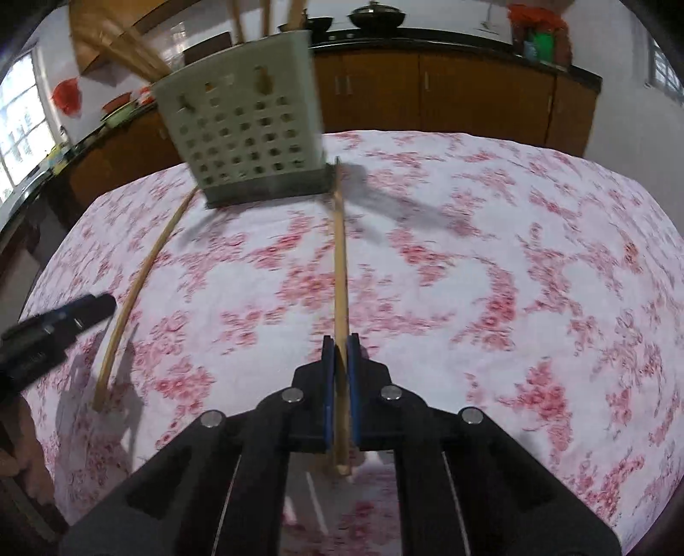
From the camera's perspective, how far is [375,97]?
3.546ft

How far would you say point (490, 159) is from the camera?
25.2 centimetres

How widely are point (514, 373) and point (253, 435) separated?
12.5 cm

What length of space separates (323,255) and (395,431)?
0.13 meters

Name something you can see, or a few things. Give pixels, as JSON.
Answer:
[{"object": "stove", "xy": [363, 34]}]

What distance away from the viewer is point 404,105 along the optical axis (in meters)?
1.10

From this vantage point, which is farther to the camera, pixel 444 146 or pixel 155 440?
pixel 444 146

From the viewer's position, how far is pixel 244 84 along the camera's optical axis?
5.72 inches

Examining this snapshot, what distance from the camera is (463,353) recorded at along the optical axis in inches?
4.80

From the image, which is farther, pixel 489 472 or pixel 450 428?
pixel 450 428

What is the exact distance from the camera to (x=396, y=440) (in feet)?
0.21

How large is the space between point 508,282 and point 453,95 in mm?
1353

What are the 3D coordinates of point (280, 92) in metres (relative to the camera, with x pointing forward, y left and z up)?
(0.154, 0.044, 0.137)

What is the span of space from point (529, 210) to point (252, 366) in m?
0.25

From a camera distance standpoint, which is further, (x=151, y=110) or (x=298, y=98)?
(x=151, y=110)

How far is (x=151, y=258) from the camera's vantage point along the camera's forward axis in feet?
0.66

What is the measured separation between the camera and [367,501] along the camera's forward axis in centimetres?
8.4

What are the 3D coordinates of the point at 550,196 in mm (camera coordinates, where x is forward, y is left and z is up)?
(202, -224, 88)
